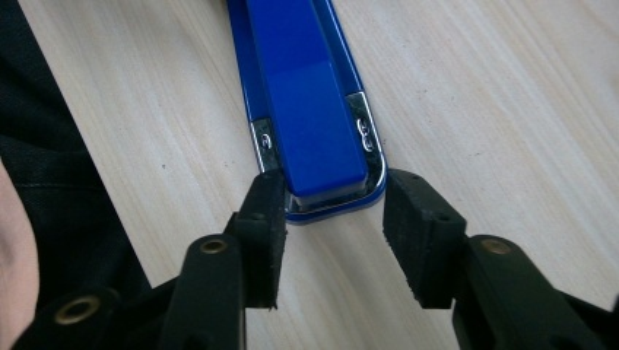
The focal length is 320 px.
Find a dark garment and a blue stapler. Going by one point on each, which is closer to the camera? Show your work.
Dark garment: at (86, 255), depth ~ 19.3 cm
Blue stapler: at (313, 127), depth ~ 10.0 cm
Depths: 10.0 < 19.3
Closer to the camera: blue stapler
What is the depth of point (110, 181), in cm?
16.1
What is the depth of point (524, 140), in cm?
15.0
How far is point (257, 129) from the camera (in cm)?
14.6
